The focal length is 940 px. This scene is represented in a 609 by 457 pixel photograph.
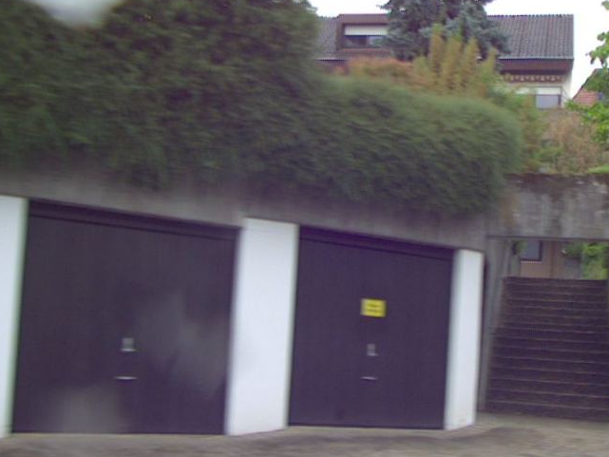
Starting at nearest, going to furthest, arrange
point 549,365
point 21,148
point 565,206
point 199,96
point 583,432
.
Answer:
point 21,148
point 199,96
point 583,432
point 565,206
point 549,365

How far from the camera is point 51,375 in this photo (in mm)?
10031

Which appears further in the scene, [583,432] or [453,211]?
[453,211]

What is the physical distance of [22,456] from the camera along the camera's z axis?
8544mm

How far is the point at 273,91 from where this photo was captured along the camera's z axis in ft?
35.3

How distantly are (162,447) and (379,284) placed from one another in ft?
12.4

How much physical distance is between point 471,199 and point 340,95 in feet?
7.24

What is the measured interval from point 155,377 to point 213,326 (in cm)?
89

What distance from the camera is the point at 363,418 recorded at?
11.8 metres

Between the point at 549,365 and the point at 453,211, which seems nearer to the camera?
the point at 453,211

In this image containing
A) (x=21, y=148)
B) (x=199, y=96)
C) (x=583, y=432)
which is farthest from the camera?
(x=583, y=432)

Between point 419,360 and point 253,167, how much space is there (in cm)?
355

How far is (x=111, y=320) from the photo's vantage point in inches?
409

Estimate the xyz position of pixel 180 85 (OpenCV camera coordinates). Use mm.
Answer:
(-1325, -1464, 10292)

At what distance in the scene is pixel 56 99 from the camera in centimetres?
966

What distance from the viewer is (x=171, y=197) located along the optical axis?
1051 centimetres

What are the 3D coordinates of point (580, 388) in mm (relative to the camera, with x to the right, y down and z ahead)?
(4265, 2358, 14067)

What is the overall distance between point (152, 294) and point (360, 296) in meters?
2.77

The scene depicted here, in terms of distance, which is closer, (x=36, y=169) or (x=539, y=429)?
(x=36, y=169)

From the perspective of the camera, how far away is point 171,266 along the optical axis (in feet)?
35.2

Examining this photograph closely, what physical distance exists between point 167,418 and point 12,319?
6.63ft

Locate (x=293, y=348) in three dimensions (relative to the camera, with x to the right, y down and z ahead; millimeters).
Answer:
(-131, 1418, 11426)

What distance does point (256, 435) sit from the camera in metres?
10.6
